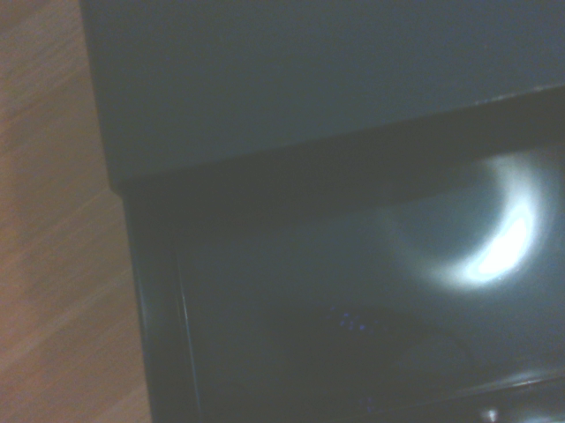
Depth to the spot at (176, 269), please. (in m) No need to be exact.
=> Estimated at 0.27 m.
The spot at (495, 387) — depth? (in m) No need to be exact.
=> About 0.26 m.
Work out how far the spot at (495, 387) is from the spot at (57, 337). (in m) No need to be exact.
=> About 0.22 m, straight-line.
Guess how far the spot at (466, 264) is from the lens. (in m) No need to be exact.
=> I'd estimate 0.27 m.
From the camera, how far is the spot at (304, 212)? (in m) No need to be exact.
=> Roughly 0.28 m.
I want to know how far the spot at (176, 269) is from the spot at (421, 212). (in m) No need to be exact.
=> Best guess: 0.13 m.
How far back from the lens is the spot at (57, 337)? (in m) No need to be exact.
=> The spot at (57, 337) sits about 0.27 m away.
What's the distance to the spot at (298, 210) from the camera position? (in m) No need to be exact.
=> That's 0.28 m.
